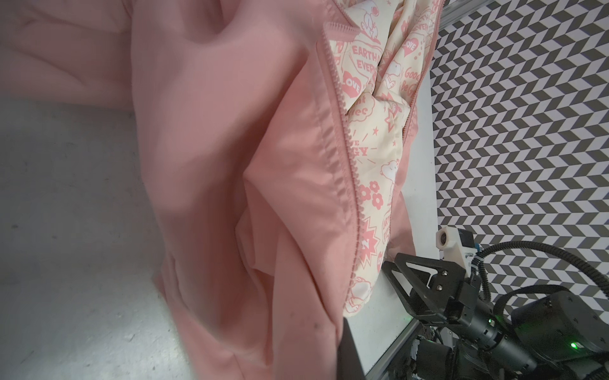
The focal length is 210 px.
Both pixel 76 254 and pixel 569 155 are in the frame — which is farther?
pixel 569 155

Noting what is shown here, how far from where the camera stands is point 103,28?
0.349 ft

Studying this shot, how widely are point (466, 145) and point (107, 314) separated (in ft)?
2.406

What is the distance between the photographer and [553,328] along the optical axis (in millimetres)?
221

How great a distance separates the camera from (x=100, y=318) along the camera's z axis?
0.392ft

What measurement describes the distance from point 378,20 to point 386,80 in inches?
2.42

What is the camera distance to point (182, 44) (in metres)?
0.082

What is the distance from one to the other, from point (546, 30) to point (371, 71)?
0.600 m

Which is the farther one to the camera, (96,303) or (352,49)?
(352,49)

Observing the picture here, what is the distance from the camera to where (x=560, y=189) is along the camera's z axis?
48.1cm

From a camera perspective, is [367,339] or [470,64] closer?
[367,339]

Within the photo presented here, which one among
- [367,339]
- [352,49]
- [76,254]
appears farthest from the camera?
[367,339]

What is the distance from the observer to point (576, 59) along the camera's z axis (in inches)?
17.63

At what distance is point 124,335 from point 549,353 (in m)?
0.384

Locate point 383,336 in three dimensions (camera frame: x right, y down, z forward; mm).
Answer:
(92, 193, 337)

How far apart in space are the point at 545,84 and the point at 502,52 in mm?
126

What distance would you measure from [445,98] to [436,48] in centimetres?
14.6

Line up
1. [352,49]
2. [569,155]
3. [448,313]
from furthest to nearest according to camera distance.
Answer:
[569,155]
[448,313]
[352,49]

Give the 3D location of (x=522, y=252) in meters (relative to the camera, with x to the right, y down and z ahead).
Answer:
(0.501, 0.108, 0.539)

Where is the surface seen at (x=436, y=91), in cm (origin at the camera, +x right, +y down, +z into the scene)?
(33.3, -32.2, 63.6)

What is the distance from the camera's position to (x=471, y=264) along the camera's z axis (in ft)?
0.964

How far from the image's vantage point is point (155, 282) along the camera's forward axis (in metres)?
0.139

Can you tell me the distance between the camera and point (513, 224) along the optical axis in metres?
0.543
